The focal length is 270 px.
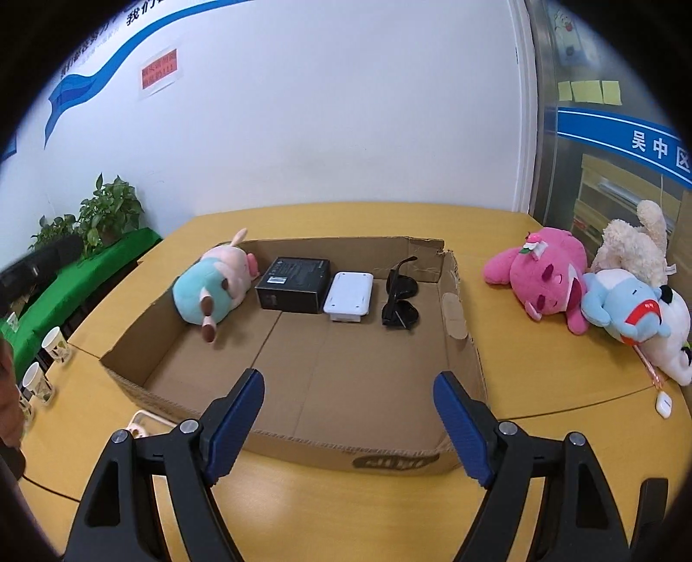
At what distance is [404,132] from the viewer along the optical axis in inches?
29.12

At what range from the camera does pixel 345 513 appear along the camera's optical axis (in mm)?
187

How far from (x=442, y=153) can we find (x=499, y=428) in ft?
2.993

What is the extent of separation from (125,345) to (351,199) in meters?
0.834

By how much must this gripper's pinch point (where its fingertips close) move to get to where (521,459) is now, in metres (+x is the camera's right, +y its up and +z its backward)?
(0.051, -0.012, 0.073)

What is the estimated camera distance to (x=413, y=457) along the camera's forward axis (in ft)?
0.523

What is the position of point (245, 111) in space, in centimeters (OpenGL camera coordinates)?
(-37.2, 67.3, -73.0)

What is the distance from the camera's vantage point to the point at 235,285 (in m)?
0.414

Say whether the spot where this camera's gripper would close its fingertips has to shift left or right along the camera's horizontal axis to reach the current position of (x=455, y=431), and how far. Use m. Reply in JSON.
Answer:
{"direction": "right", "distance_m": 0.040}

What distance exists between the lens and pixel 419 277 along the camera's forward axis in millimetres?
464

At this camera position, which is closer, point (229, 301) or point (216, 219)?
point (229, 301)

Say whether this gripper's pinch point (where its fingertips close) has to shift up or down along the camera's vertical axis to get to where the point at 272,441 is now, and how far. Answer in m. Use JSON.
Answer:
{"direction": "down", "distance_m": 0.080}

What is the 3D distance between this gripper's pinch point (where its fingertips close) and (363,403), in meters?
0.177

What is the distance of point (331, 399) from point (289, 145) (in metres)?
0.856

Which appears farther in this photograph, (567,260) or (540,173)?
(540,173)

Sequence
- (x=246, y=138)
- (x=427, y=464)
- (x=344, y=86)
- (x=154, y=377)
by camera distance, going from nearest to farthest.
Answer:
(x=427, y=464)
(x=154, y=377)
(x=344, y=86)
(x=246, y=138)

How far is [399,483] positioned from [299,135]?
964 millimetres

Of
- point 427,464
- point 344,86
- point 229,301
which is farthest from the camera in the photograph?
point 344,86

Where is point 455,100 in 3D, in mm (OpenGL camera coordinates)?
(350, 648, -637)

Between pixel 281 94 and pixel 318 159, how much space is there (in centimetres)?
28.3

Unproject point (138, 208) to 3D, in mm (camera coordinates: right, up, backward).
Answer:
(-1012, 431, -926)

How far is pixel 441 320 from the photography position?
38.2 cm

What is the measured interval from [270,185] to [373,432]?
0.921m

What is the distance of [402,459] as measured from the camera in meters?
0.166

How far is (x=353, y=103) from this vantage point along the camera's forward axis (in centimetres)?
69.7

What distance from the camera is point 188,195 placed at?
3.127 ft

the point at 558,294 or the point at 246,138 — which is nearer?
the point at 558,294
